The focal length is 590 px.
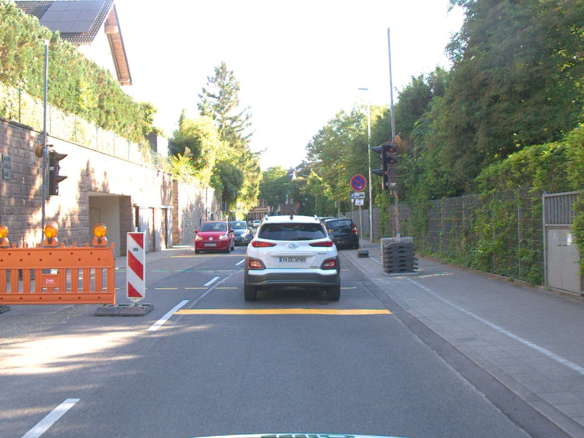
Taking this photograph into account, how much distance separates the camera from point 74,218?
18.9m

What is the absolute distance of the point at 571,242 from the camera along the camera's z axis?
9.94 m

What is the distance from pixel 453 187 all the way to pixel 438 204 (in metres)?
0.79

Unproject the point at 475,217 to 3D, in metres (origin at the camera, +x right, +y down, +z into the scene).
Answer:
(4.90, -0.05, 15.85)

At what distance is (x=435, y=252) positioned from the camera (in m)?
19.9

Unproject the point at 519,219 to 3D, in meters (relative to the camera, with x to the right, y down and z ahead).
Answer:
(4.87, 0.02, 12.74)

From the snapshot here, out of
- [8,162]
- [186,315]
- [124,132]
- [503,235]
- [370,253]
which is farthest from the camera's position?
[124,132]

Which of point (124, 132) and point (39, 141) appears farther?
point (124, 132)

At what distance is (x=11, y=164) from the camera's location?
1476 cm

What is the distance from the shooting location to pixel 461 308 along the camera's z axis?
9.50 metres

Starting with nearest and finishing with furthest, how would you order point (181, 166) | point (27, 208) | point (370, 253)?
point (27, 208)
point (370, 253)
point (181, 166)

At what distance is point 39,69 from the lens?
18735mm

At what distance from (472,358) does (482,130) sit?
11.7m

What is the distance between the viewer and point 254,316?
367 inches

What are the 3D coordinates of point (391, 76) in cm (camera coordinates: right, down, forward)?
(254, -348, 1519)

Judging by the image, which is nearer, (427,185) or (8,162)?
(8,162)

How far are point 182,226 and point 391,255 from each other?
22.3m

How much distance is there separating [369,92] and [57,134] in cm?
1984

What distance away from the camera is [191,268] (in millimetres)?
18772

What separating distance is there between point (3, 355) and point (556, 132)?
15185 millimetres

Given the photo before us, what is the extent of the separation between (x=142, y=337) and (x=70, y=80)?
1596 cm

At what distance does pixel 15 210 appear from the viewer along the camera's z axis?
15.0 meters

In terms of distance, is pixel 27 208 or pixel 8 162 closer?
pixel 8 162
